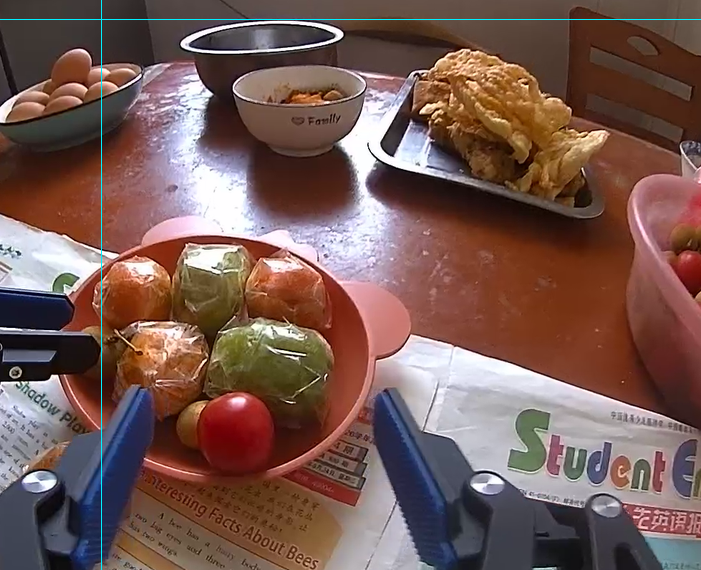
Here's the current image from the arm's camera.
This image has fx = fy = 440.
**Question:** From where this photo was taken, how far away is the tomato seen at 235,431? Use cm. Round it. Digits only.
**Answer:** 14

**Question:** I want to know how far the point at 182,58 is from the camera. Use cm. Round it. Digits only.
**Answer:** 109

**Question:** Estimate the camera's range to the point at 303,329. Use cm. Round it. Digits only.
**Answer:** 18

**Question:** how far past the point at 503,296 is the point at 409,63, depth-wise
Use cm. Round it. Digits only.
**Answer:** 80

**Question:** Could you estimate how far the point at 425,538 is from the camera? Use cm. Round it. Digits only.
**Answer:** 8

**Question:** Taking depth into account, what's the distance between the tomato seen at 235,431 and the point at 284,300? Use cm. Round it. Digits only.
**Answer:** 7

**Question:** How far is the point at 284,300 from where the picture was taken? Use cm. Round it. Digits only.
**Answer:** 19

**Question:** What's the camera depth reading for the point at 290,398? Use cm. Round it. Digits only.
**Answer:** 16

